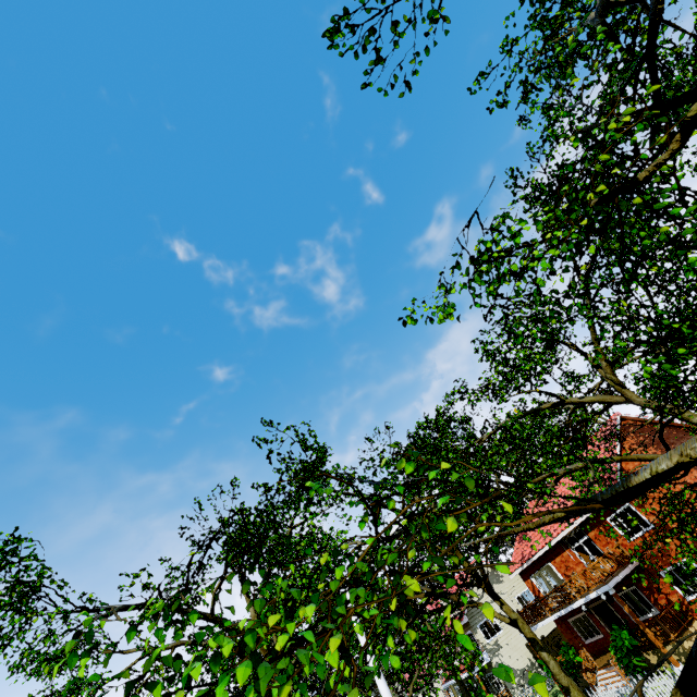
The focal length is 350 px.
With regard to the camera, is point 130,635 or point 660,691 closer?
point 130,635

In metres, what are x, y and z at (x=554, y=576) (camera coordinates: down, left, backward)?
(17.94, -16.23, -27.41)

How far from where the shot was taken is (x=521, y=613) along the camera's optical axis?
23.8 m

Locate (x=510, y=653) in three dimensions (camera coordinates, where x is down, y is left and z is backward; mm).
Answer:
(26160, -13849, -29844)

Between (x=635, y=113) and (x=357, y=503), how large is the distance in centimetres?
636

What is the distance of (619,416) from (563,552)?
386 inches

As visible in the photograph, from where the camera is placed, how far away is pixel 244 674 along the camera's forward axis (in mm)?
2033

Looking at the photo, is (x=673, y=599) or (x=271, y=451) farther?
(x=673, y=599)

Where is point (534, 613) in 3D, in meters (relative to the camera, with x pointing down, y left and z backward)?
(17.30, -12.11, -22.73)

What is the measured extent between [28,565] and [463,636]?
1201cm

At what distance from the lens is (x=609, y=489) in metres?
2.59

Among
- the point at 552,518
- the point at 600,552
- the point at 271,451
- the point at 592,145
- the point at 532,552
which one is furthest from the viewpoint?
the point at 532,552

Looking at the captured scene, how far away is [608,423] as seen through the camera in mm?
23531

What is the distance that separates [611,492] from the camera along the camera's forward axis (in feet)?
8.42

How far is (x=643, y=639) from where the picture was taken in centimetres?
1789

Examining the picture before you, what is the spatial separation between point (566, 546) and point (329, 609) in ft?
89.4

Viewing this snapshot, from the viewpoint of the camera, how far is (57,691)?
1769 centimetres

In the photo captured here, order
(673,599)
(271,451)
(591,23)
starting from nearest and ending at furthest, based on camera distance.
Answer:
(591,23)
(271,451)
(673,599)

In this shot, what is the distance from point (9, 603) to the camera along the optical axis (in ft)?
31.6

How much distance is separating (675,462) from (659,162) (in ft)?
12.8

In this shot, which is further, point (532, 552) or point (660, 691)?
point (532, 552)

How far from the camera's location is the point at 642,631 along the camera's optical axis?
1783cm

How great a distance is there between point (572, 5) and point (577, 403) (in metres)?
12.3
